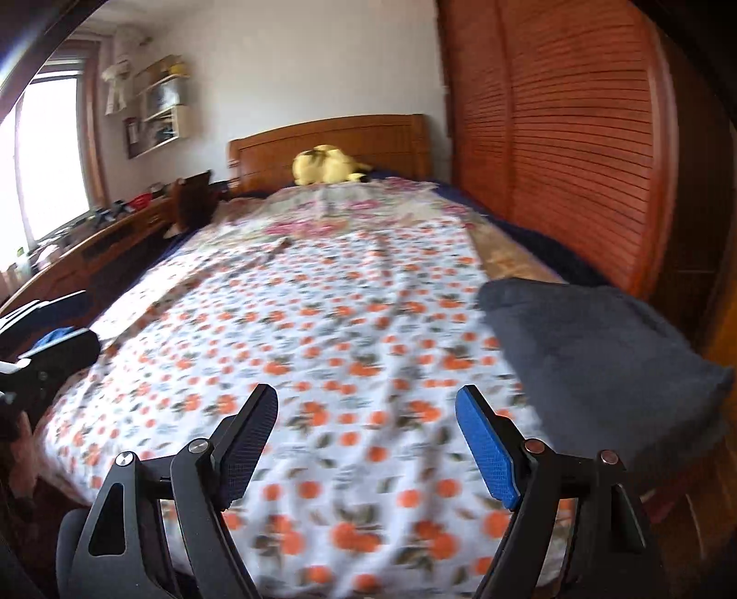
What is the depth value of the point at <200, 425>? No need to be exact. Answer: Approx. 0.34m
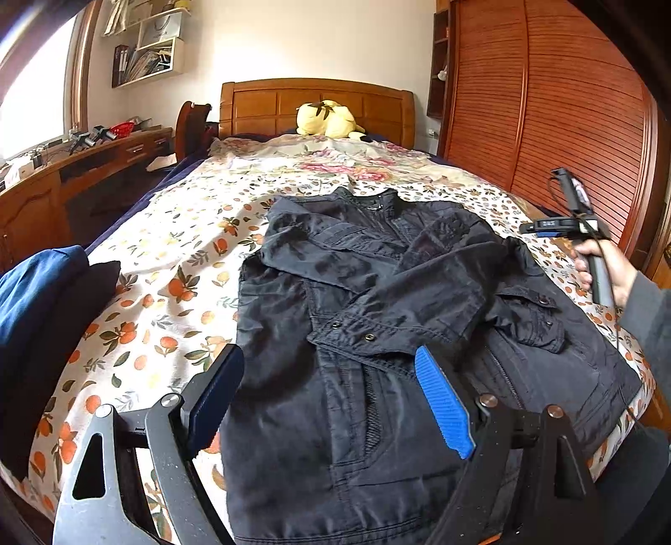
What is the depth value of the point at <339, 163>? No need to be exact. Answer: Approx. 1.05m
